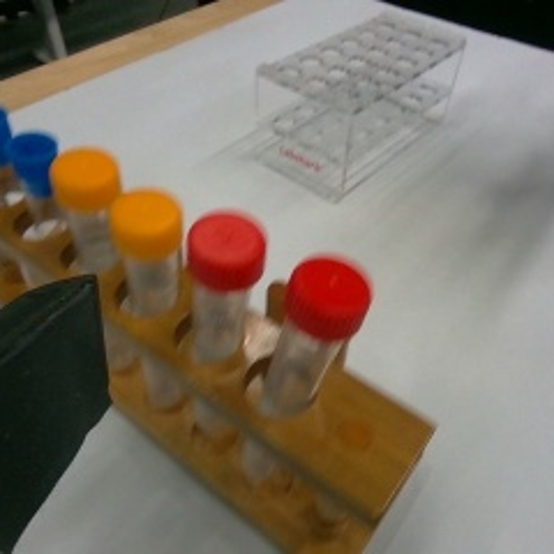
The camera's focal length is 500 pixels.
**Once the picture is given a quarter turn to the left, is the red cap seen at (227, 243) positioned lower or higher than the blue cap seen at (31, 148)?
Options: lower | higher**
higher

**If one sentence says the blue cap seen at (31, 148) is not left of centre and another says the blue cap seen at (31, 148) is not right of centre, which sentence is correct, the first or the second?
Options: the second | the first**
the second

**With pixel rows counted downward from the top edge, which has the larger row number, the red cap seen at (227, 243) or the blue cap seen at (31, 148)?
Options: the blue cap | the red cap**
the red cap

